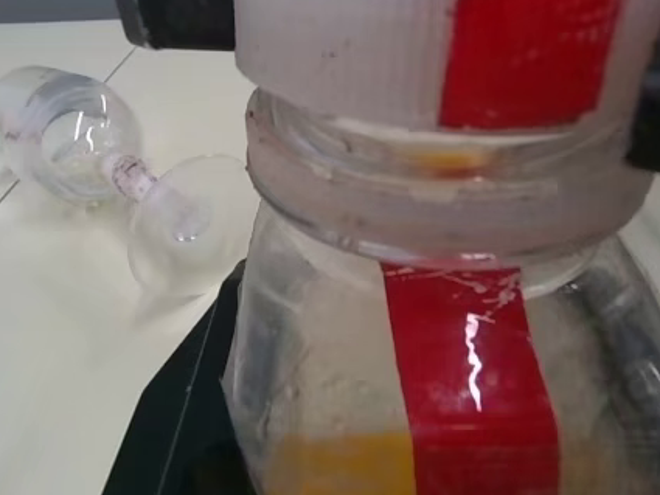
camera proximity the point at <176, 281> vs the point at <193, 430>	The point at <193, 430>.
the point at <75, 79> distance from viewpoint	32.7 centimetres.
camera depth of the point at <191, 256>	29.8 centimetres.
the point at <76, 155> depth (from camera)	31.4 centimetres.
distance between the point at <75, 79> and the point at <76, 155>	4.6 centimetres.
distance between the point at <106, 128> and the point at <176, 281>	9.4 centimetres.
